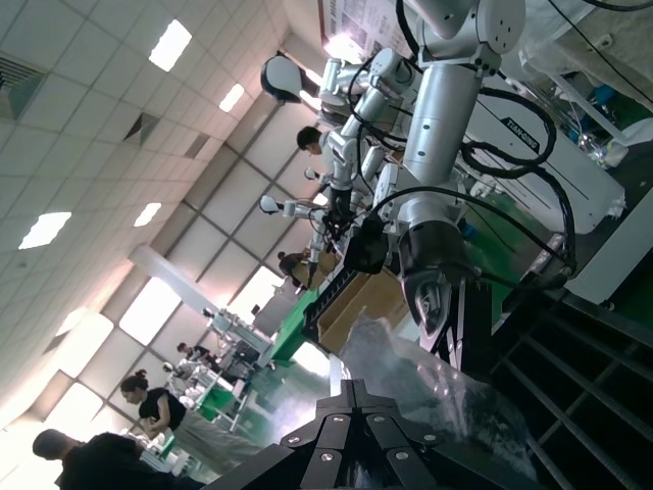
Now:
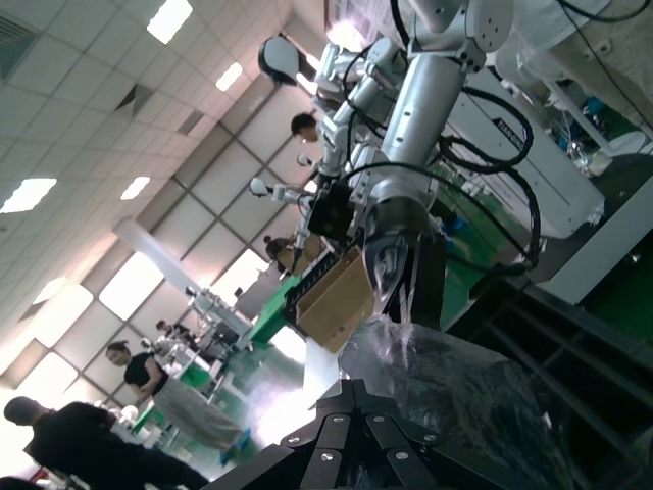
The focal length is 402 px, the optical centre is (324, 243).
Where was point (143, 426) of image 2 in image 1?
[170, 451]
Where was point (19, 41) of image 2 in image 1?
[28, 82]
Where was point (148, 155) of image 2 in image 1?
[158, 181]
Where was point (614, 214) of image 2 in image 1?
[637, 206]
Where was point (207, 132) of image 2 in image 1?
[214, 153]
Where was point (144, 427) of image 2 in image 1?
[171, 452]
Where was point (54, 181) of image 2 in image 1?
[69, 214]
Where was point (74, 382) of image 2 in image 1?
[100, 411]
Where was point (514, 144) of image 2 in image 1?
[525, 142]
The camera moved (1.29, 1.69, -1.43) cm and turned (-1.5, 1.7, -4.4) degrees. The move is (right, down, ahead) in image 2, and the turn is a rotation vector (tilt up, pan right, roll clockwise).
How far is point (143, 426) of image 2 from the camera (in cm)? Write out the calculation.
Same point in image 1: (170, 451)
Lens distortion: small
Corrected for the turn = (170, 451) rotated by (1.5, -1.7, 4.4) degrees = (143, 428)
Disparity in y = 428 - 426 = 2 px, too small to triangulate
Estimated depth ≈ 567.6 cm
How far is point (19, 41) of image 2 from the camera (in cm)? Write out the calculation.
Same point in image 1: (28, 82)
Lens distortion: small
Corrected for the turn = (28, 82) rotated by (1.5, -1.7, 4.4) degrees = (20, 42)
Disparity in x = 20 - 19 = 1 px, too small to triangulate
Estimated depth ≈ 309.0 cm
